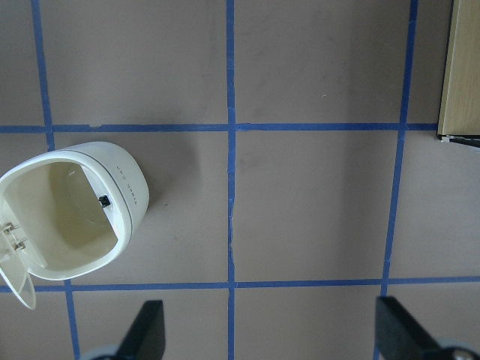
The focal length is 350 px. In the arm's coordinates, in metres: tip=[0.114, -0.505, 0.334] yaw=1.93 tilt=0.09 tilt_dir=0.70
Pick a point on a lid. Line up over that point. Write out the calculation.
Lid: pixel (13, 271)
Going straight down, the gripper lands at: (243, 180)
Gap right in the image ≈ -0.223 m
Gap up in the image ≈ -0.054 m
Image right, in the arm's axes = (cos(yaw), sin(yaw)) = (cos(1.93), sin(1.93)) = (-0.352, 0.936)
Image up, in the arm's axes = (-sin(yaw), cos(yaw)) = (-0.936, -0.352)
Move = gap right · image right + gap up · image up = -0.223 · (-0.352, 0.936) + (-0.054) · (-0.936, -0.352) = (0.129, -0.190) m
Target = tip + move = (0.114, -0.505) + (0.129, -0.190) = (0.243, -0.695) m
Distance to move = √(0.129² + (-0.190)²) = 0.230 m
Already lined up (within 0.02 m)? 0.230 ≥ 0.02, so no
